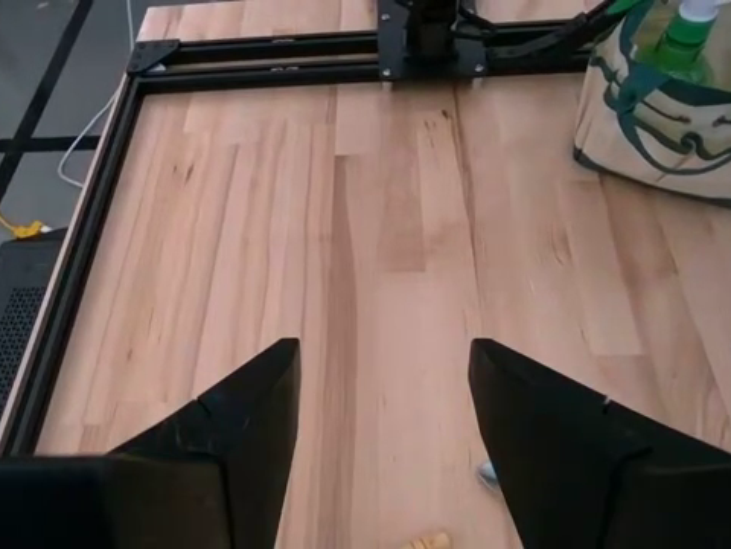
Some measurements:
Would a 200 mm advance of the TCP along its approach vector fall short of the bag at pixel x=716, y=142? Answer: yep
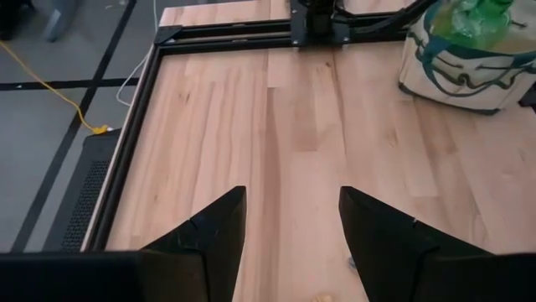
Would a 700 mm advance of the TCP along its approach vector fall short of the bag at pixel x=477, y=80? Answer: nope
